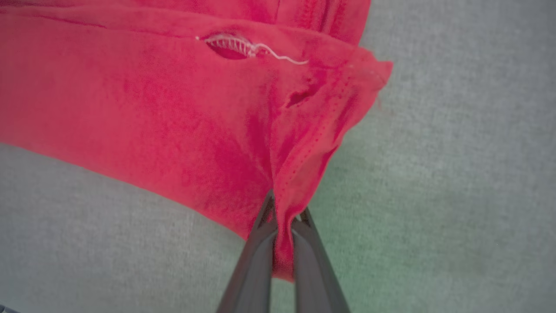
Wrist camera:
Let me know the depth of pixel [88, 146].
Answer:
11.2 centimeters or so.
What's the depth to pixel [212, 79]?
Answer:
The camera is 10.3 centimeters from pixel [212, 79].
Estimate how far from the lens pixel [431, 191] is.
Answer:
Roughly 10.9 centimeters from the viewpoint.
